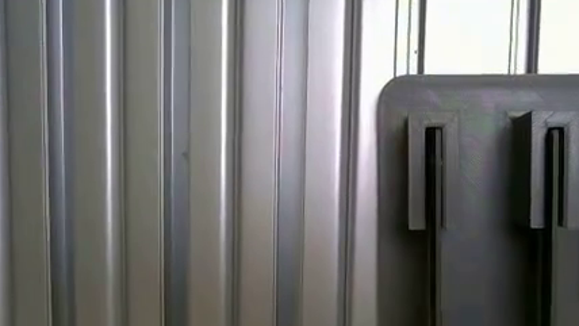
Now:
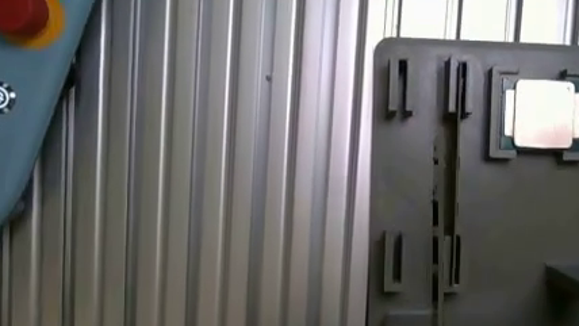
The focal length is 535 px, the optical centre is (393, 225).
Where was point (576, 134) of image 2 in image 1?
out of view
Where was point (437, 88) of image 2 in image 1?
[499, 167]
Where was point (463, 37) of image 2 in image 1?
[543, 62]
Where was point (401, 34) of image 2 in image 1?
[426, 63]
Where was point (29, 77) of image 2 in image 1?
out of view
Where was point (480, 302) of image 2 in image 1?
out of view
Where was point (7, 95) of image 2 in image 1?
out of view
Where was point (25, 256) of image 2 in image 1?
out of view
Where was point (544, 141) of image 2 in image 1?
out of view
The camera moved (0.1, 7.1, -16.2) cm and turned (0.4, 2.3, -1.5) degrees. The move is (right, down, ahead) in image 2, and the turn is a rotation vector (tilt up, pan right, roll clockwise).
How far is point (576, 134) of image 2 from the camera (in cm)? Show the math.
Match in image 1: out of view, so can't triangulate
Depth by eye ≈ 33.7 cm
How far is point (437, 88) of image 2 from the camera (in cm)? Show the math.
Match in image 1: (499, 167)
Lens distortion: small
Without the rotation = (499, 167) rotated by (-0.4, -2.3, 1.5) degrees = (478, 174)
Disparity in y = 174 - 88 = 86 px
Pixels from centre = 174 - 225 = -51 px
Depth = (focal length × move down - pixels from centre × move ahead) / disparity = (535 × 7.1 - (-51) × (-16.2)) / 86 = (3798.5 - 826.2) / 86 = 2972.3 / 86 = 34.6 cm
